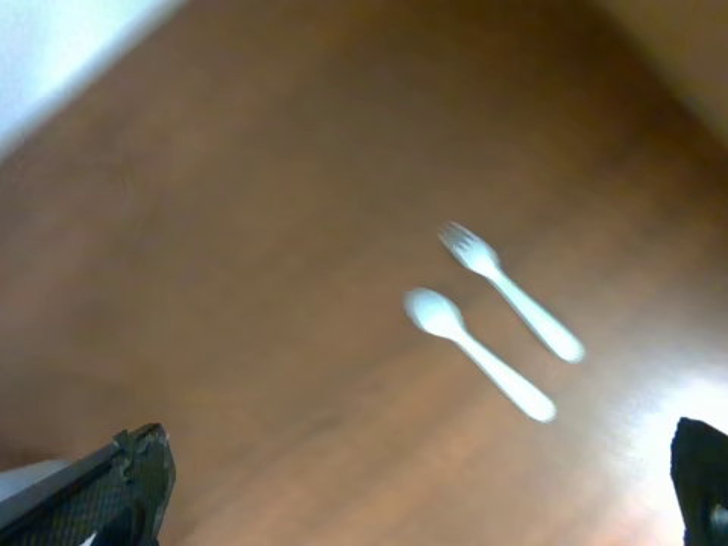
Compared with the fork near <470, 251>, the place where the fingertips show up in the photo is lower.
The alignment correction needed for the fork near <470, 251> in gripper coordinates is 5.4 cm right and 9.6 cm down.
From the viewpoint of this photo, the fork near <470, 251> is 44.3 cm away.
